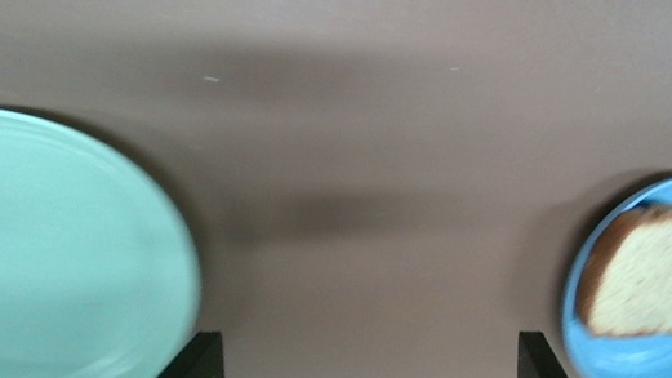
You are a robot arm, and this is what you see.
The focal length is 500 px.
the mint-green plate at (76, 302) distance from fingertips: 9 inches.
